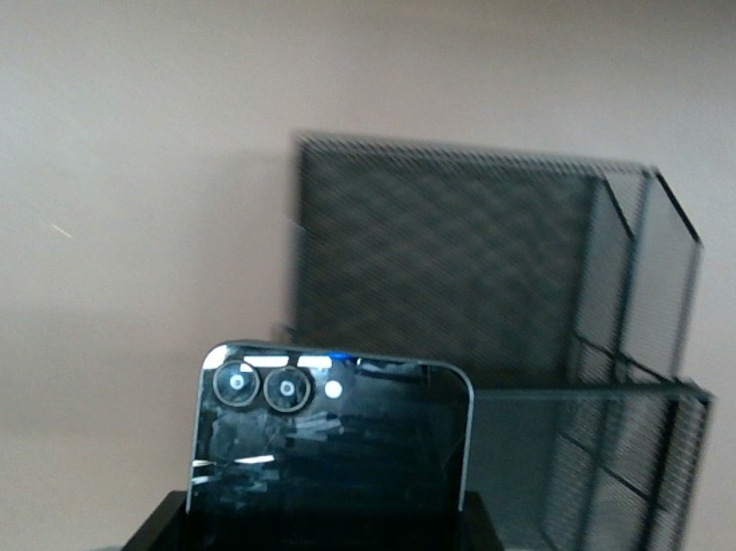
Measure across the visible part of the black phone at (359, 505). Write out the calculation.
True size ≈ 7.2 cm
Opposite edges: (189, 488), (457, 515)
Apparent size = √((457 - 189)² + (515 - 488)²) = 269 px
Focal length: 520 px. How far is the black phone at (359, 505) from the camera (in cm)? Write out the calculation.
Distance = focal length · true size / apparent size = 520 · 7.2 / 269 = 13.9 cm
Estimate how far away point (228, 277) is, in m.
0.389
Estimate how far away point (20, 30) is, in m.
0.337
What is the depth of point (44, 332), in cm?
37.9
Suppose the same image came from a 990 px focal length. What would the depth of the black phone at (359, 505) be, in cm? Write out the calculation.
Distance = focal length · true size / apparent size = 990 · 7.2 / 269 = 26.5 cm
